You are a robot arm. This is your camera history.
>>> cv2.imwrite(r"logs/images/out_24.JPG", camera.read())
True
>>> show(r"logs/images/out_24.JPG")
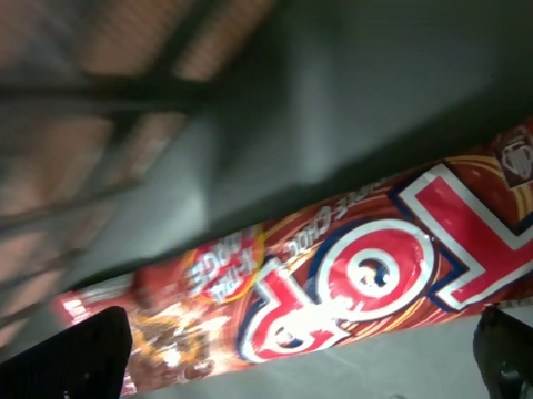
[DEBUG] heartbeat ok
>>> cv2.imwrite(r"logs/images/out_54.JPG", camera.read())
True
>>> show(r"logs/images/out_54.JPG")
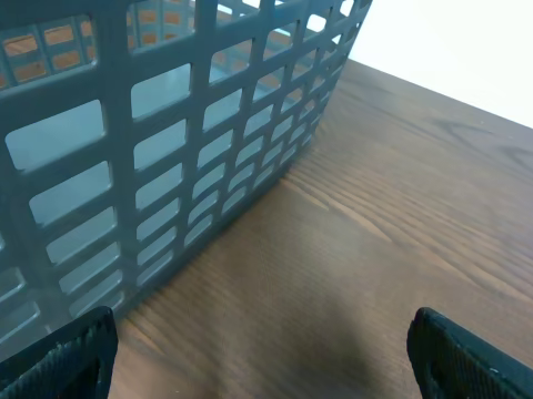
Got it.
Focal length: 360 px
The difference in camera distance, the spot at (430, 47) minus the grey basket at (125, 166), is 40.8 cm.
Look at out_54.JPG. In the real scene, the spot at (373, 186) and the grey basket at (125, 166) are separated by 28.7 cm, point to point.
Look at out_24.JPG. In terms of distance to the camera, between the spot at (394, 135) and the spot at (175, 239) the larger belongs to the spot at (175, 239).
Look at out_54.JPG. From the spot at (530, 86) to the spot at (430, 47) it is 14.4 cm.
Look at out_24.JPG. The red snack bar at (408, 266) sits 9.0 cm from the camera.
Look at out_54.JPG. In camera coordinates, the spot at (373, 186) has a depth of 36.5 cm.
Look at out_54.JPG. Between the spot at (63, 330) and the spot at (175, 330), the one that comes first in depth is the spot at (63, 330).
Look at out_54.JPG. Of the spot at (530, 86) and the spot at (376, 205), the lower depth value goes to the spot at (376, 205).
